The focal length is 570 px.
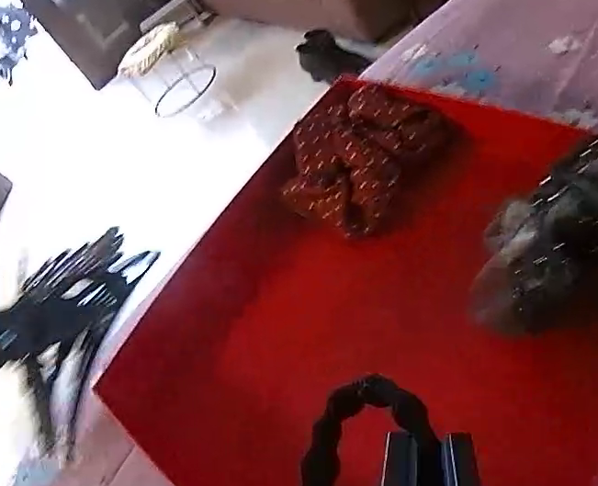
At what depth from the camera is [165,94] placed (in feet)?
8.596

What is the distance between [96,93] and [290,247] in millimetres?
3332

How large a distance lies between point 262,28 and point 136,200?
1.020m

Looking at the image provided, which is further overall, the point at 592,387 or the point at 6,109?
the point at 6,109

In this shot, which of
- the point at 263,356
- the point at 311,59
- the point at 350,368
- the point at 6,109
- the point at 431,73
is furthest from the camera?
the point at 6,109

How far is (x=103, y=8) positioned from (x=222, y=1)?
989mm

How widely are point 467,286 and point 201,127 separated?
2.075m

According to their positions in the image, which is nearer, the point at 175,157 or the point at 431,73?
the point at 431,73

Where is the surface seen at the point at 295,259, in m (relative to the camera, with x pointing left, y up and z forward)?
(0.002, -0.009, 0.312)

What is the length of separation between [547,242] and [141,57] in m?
2.349

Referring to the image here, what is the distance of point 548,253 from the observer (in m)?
0.185

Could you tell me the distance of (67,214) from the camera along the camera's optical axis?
2.424 meters

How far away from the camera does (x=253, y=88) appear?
86.13 inches

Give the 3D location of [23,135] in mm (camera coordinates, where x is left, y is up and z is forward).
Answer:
(1987, 785, 3634)

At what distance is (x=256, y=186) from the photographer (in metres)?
0.320

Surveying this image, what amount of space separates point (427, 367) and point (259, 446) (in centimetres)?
8.8

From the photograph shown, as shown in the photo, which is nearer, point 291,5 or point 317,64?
point 317,64

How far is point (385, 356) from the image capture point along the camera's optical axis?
0.250m

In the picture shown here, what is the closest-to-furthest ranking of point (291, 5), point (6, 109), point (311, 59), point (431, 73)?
point (431, 73), point (311, 59), point (291, 5), point (6, 109)

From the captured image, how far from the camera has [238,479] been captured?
249 mm

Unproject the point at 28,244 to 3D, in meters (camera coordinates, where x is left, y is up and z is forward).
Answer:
(1.298, 0.020, 2.476)

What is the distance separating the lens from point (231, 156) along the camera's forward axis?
195.4cm

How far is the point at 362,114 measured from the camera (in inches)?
11.97
